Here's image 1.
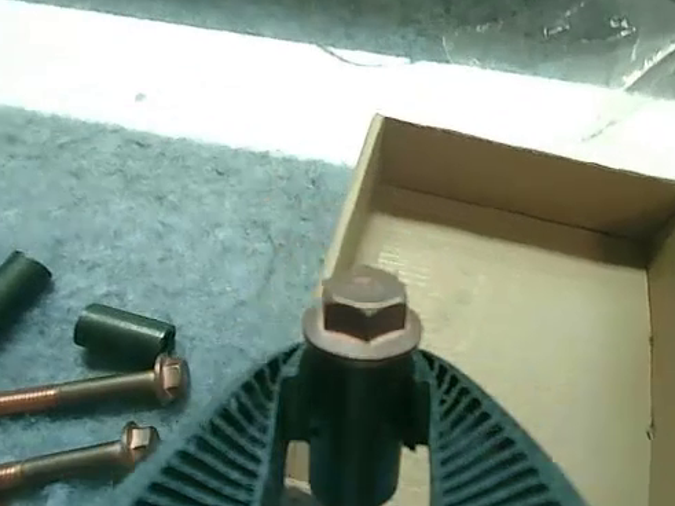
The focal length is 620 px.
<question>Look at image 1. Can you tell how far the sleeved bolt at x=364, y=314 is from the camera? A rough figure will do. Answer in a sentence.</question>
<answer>It's 4 in away.</answer>
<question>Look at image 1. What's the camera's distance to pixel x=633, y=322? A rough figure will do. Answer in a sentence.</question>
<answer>Its depth is about 11 in.</answer>
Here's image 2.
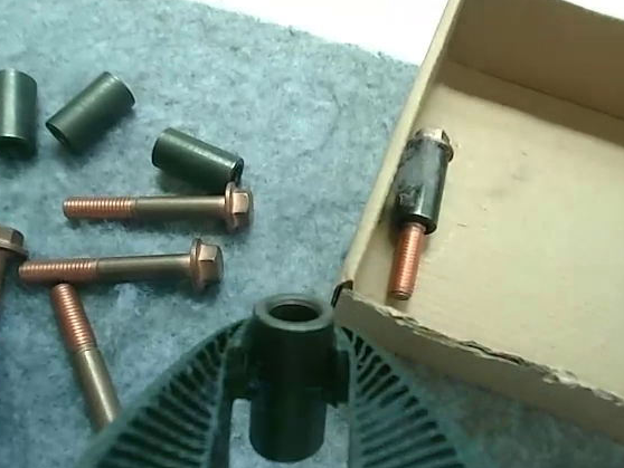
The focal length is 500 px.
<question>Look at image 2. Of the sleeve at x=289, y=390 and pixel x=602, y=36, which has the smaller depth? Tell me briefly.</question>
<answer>The sleeve at x=289, y=390, it seems.</answer>
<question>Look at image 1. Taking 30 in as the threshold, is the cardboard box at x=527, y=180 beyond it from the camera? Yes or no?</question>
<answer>No</answer>
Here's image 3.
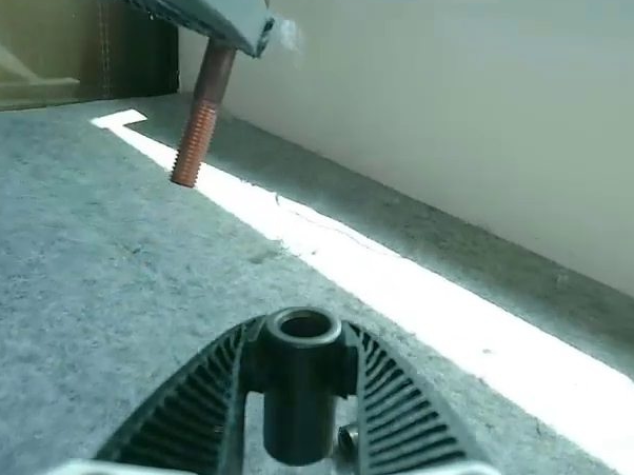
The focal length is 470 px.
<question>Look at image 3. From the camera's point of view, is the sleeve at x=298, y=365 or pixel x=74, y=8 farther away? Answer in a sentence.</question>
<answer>Pixel x=74, y=8 is deeper.</answer>
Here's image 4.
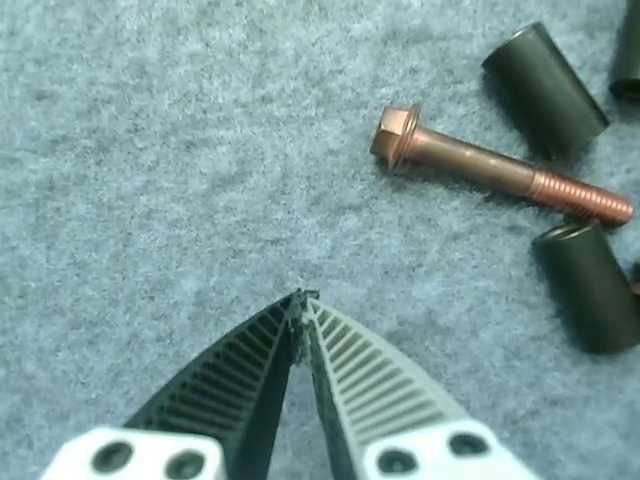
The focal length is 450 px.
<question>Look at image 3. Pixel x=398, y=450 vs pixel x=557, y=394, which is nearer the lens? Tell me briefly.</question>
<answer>Should be pixel x=398, y=450.</answer>
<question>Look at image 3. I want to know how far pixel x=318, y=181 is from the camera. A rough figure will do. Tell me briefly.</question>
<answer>Estimated at 21 in.</answer>
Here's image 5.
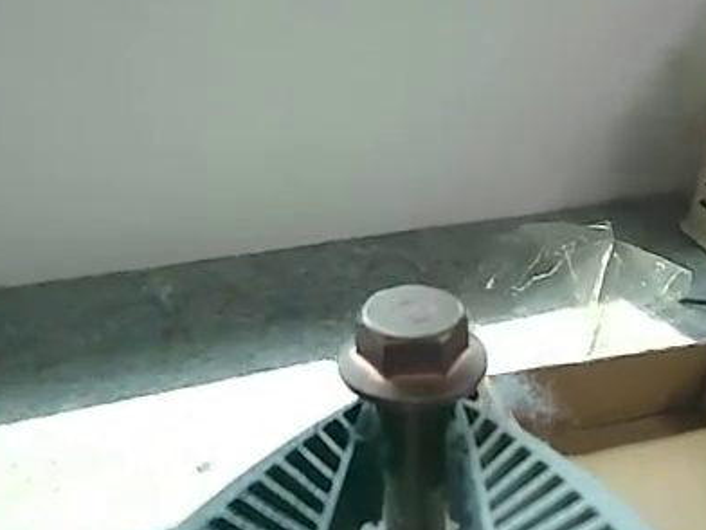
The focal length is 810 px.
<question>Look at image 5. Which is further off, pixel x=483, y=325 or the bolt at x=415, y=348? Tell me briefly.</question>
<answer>Pixel x=483, y=325, by depth.</answer>
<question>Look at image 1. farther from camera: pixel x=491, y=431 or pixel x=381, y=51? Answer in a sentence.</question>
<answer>It's pixel x=381, y=51.</answer>
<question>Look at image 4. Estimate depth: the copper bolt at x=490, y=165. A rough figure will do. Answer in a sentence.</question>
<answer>That's 5 in.</answer>
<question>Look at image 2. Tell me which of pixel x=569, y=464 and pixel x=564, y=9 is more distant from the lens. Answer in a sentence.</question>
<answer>It's pixel x=564, y=9.</answer>
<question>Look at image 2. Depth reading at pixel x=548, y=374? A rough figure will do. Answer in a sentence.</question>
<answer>Pixel x=548, y=374 sits about 6 in away.</answer>
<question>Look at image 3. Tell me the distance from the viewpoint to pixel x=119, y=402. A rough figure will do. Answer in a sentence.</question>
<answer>That's 10 in.</answer>
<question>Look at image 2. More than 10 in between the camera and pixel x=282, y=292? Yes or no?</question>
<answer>No</answer>
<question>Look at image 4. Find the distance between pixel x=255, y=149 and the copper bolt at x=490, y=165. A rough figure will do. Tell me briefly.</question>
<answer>Looks like 3 in.</answer>
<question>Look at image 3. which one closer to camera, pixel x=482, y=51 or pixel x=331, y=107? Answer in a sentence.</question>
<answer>Pixel x=482, y=51 is in front.</answer>
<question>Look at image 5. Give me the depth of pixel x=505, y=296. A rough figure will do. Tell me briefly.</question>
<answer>21 in or so.</answer>
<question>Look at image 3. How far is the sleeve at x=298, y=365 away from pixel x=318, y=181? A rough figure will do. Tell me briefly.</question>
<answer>approx 17 in</answer>
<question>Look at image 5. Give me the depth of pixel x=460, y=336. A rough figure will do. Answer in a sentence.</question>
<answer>It's 4 in away.</answer>
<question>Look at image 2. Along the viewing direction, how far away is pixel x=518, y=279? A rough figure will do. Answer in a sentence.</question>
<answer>Pixel x=518, y=279 sits about 8 in away.</answer>
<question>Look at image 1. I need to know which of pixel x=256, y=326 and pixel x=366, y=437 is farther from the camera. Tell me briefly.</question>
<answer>Probably pixel x=256, y=326.</answer>
